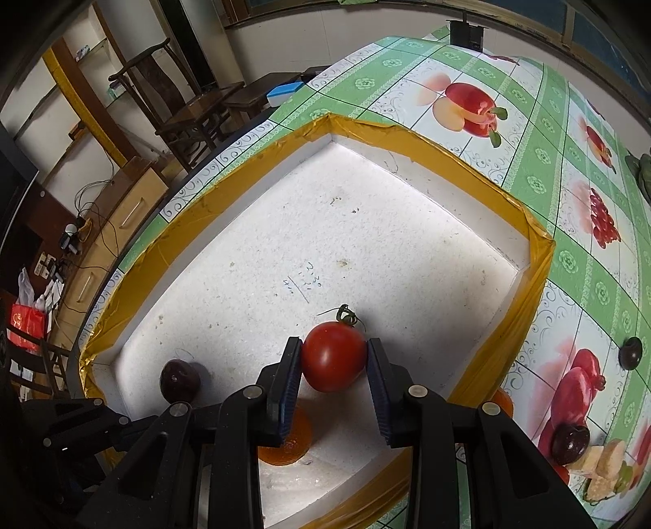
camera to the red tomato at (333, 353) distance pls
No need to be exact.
10 centimeters
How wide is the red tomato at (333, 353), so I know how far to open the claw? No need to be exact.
3 centimeters
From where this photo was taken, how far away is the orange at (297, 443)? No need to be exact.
10 centimeters
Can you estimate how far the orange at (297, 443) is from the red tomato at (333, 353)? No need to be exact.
5 centimeters
